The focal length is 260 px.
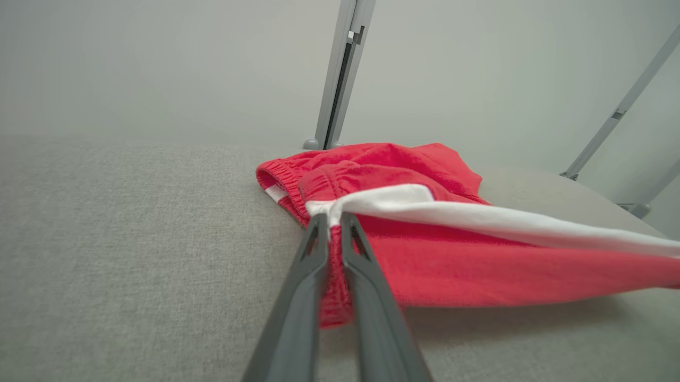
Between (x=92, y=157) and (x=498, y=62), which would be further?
(x=498, y=62)

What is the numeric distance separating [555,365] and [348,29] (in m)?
0.618

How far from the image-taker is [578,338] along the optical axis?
0.581 feet

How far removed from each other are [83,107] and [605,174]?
5.869 feet

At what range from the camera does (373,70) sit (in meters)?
0.605

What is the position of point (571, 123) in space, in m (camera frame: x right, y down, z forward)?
(0.797, -0.272, 0.872)

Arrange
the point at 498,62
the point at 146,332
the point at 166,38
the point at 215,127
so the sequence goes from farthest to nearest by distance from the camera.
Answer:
the point at 498,62 > the point at 215,127 > the point at 166,38 > the point at 146,332

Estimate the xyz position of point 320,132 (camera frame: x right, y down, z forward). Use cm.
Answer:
(-5.3, -18.1, 67.5)

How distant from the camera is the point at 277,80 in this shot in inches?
22.25

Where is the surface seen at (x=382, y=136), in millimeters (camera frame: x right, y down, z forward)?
(115, -183, 721)

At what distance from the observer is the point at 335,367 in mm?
130

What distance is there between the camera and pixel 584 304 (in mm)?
205

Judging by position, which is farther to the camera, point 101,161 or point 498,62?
point 498,62

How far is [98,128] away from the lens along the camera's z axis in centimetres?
52.2

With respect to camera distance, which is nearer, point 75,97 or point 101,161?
point 101,161

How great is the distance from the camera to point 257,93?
570 millimetres

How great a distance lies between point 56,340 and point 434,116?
788 millimetres

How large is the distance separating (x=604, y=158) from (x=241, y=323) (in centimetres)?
146.0

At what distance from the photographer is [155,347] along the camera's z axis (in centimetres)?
11.9

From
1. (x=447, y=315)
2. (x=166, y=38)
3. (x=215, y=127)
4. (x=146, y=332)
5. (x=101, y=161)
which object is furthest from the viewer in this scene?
(x=215, y=127)

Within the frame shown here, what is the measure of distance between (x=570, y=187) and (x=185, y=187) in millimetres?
615

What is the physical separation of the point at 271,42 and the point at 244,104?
0.141 m

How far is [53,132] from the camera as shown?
19.79 inches
